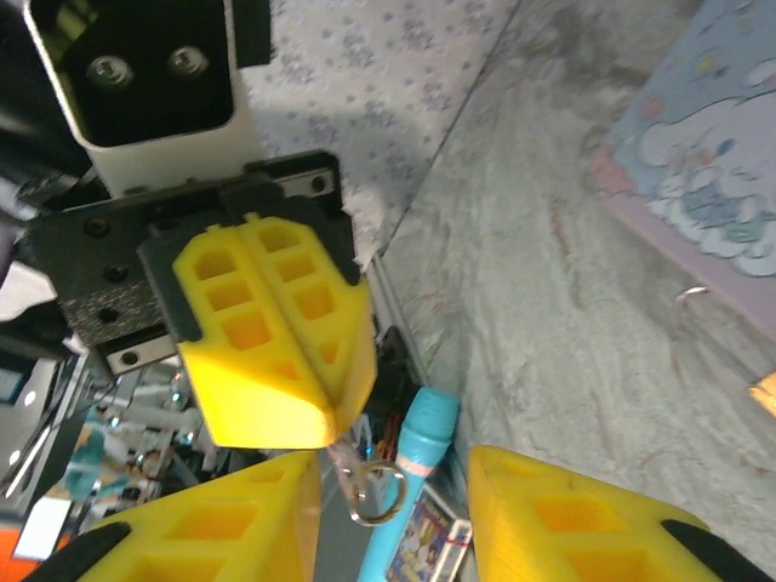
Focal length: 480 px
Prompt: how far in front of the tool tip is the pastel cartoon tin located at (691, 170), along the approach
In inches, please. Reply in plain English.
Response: 5.4 in along the approach axis.

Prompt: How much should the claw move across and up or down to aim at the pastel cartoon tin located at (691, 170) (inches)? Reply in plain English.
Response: Adjust 5.1 in right and 1.3 in up.

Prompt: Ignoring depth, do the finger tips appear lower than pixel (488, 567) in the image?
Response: No.

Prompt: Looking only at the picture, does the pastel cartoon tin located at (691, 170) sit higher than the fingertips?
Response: Yes.

